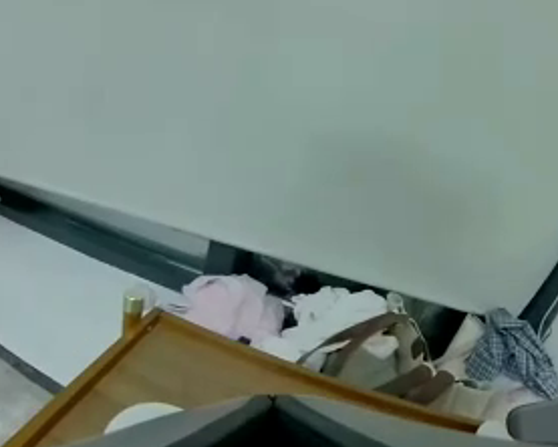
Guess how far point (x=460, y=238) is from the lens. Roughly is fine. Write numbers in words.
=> sixty-six centimetres
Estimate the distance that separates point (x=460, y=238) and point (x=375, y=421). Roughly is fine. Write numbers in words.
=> seventy-one centimetres
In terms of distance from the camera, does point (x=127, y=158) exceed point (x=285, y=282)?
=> nope
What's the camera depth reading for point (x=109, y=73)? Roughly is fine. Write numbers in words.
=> sixty-three centimetres
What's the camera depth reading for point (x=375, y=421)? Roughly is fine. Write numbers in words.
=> eight centimetres
